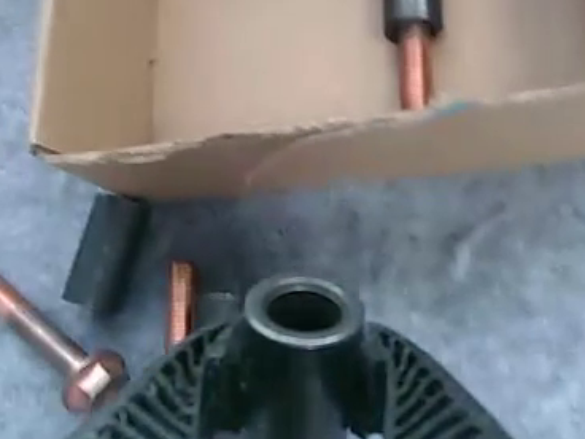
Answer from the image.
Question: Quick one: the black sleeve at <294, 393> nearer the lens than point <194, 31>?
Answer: yes

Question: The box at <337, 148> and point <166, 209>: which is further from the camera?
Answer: point <166, 209>

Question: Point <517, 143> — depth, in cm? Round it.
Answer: approximately 18cm

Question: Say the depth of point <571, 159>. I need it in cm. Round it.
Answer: approximately 19cm

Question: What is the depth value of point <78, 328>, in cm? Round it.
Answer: approximately 23cm

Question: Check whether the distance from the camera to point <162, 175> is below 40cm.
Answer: yes

